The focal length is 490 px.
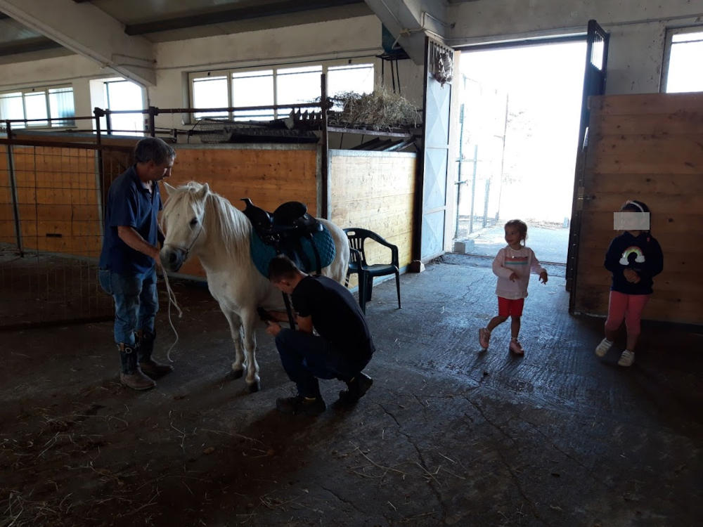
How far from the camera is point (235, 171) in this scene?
4961 millimetres

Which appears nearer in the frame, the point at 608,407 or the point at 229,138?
the point at 608,407

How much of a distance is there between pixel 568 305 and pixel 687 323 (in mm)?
1046

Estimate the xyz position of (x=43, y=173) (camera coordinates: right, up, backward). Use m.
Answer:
(-4.16, 1.22, -6.57)

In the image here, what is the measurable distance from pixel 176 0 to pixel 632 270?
802 centimetres

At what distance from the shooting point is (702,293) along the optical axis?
159 inches

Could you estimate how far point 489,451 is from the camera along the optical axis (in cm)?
240

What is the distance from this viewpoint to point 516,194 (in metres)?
12.3

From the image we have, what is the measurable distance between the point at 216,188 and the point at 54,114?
927cm

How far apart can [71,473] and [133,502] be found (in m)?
0.42

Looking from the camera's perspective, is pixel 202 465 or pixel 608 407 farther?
pixel 608 407

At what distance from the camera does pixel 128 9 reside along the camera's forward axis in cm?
861

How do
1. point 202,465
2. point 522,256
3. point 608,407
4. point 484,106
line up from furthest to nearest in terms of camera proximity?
point 484,106
point 522,256
point 608,407
point 202,465

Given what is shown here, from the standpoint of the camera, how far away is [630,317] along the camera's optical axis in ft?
11.3

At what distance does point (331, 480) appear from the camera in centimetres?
218

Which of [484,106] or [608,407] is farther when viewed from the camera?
[484,106]

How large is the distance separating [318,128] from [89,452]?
10.8ft

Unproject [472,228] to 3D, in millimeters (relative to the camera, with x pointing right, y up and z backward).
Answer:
(2174, 627, -8758)

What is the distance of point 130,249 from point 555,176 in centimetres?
1161

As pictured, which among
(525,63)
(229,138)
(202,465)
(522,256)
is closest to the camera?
(202,465)

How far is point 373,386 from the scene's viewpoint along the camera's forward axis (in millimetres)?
3115

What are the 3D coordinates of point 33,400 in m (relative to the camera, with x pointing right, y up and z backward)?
(-1.90, -0.82, -2.91)

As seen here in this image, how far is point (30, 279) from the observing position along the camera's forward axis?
571 cm
